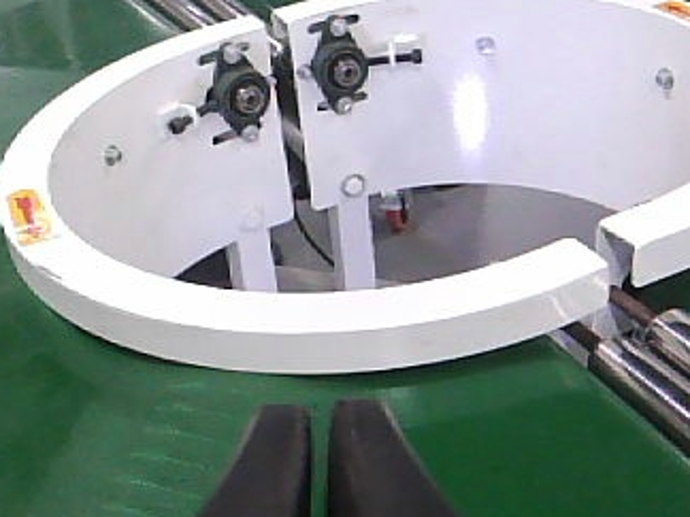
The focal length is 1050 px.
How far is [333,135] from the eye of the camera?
1.13 metres

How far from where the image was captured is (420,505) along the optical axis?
96 mm

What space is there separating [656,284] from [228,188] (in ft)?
1.71

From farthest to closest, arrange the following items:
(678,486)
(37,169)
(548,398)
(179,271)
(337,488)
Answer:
(179,271) > (37,169) > (548,398) > (678,486) > (337,488)

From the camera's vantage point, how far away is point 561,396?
1.949 feet

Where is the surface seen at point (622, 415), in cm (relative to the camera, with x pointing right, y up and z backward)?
(15.0, -8.5, -57.8)

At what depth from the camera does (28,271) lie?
710 millimetres

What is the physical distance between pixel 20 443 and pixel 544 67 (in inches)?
26.68

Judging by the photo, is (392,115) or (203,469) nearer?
(203,469)

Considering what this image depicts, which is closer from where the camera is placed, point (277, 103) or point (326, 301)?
point (326, 301)

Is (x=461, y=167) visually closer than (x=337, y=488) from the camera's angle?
No

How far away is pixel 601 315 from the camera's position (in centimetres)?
64.8

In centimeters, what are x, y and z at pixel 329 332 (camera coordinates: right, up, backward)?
(-0.9, -4.3, -60.6)

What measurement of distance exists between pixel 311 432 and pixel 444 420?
486 mm

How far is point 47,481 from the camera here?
0.58m

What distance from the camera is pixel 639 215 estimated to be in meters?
0.67

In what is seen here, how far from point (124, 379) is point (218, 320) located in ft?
0.24

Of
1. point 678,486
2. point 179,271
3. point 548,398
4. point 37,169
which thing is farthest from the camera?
point 179,271

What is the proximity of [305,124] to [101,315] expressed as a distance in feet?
1.63

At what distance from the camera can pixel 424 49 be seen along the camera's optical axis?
1.10m

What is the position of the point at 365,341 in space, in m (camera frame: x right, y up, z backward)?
(0.012, -0.048, -0.609)

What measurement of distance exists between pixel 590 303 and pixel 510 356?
0.198ft

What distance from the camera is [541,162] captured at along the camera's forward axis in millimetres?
1110
